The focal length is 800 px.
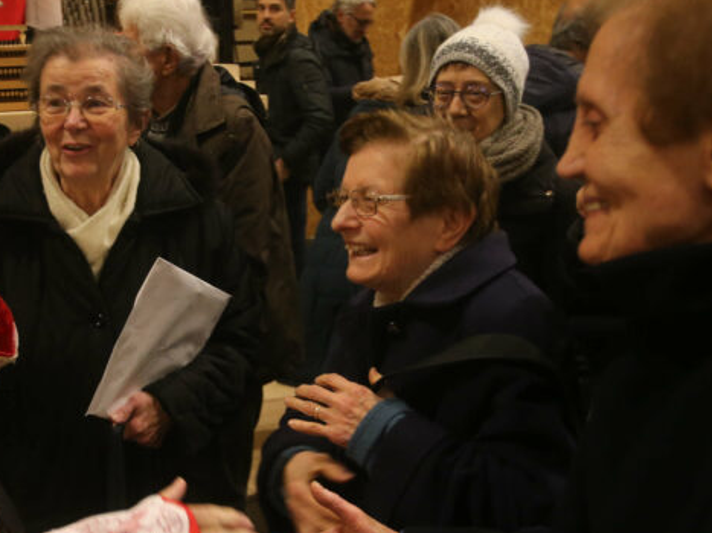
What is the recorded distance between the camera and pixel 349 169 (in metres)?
1.85

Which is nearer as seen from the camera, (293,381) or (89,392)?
(89,392)

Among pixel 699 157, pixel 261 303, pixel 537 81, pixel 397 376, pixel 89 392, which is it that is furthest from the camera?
pixel 537 81

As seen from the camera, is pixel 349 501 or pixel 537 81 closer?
pixel 349 501

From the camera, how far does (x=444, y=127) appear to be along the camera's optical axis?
1844 millimetres

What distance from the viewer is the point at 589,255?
3.60 feet

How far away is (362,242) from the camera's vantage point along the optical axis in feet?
5.87

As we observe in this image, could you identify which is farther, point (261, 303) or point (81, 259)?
point (261, 303)

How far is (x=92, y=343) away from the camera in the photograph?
81.1 inches

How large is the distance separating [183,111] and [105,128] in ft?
4.46

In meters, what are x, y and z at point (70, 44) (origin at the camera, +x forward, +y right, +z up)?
(2.18, -0.80, 0.63)

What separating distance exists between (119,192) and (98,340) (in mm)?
425

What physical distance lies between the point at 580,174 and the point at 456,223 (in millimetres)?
679

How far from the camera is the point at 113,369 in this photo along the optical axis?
6.69 ft

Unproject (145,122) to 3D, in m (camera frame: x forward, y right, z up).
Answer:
(2.44, -0.65, 0.45)

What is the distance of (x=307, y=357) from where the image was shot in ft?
10.5

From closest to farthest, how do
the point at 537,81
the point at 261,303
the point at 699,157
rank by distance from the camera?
the point at 699,157, the point at 261,303, the point at 537,81

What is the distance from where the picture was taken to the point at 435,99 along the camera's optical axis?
298 cm

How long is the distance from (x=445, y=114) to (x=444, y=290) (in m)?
1.34

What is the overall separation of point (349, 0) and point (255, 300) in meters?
3.81

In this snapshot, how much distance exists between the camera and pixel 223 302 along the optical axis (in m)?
2.25

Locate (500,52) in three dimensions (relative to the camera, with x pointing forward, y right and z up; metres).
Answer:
(2.90, 0.48, 0.73)

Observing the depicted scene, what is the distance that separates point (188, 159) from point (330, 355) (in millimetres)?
831
